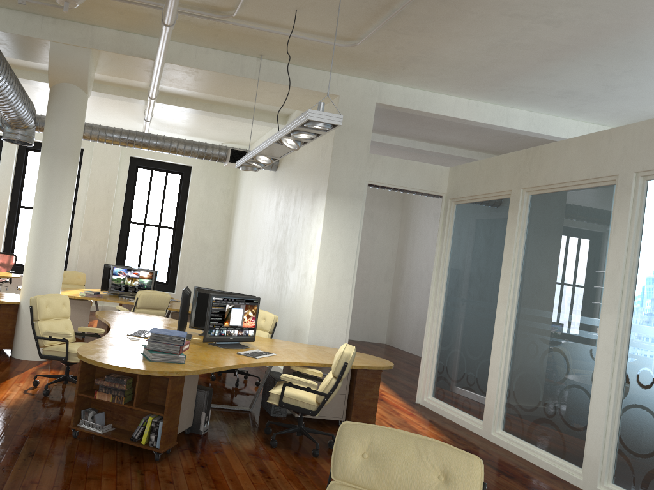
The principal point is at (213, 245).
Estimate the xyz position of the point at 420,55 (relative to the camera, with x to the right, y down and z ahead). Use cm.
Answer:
(251, -230, 688)

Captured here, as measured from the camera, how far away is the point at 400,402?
7953 mm

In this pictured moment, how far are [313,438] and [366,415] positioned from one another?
846 millimetres

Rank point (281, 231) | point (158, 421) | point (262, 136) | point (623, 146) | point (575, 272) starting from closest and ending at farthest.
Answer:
1. point (158, 421)
2. point (623, 146)
3. point (575, 272)
4. point (281, 231)
5. point (262, 136)

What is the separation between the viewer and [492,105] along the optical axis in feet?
27.1

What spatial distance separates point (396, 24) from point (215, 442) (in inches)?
186

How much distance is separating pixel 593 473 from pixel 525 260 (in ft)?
7.61

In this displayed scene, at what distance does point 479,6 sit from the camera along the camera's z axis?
551cm

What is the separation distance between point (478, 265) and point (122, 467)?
5.30 meters

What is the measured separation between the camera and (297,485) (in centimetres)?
439

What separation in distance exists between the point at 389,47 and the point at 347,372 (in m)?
3.99

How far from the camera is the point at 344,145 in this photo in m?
7.87

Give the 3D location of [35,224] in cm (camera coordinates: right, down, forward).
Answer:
(-237, -27, 753)

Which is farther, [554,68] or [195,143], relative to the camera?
[195,143]

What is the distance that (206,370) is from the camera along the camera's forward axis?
4687 millimetres

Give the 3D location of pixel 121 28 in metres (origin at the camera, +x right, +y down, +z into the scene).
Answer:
(-1.19, -2.79, 7.29)

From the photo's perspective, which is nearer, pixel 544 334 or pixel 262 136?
pixel 544 334

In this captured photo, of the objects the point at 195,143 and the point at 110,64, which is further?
the point at 195,143

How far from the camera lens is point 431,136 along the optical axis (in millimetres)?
10452

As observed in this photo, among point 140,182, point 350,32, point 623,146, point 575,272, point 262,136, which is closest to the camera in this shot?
point 623,146

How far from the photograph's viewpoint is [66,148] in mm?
7551

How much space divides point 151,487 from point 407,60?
5.81 meters

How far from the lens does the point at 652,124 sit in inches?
198
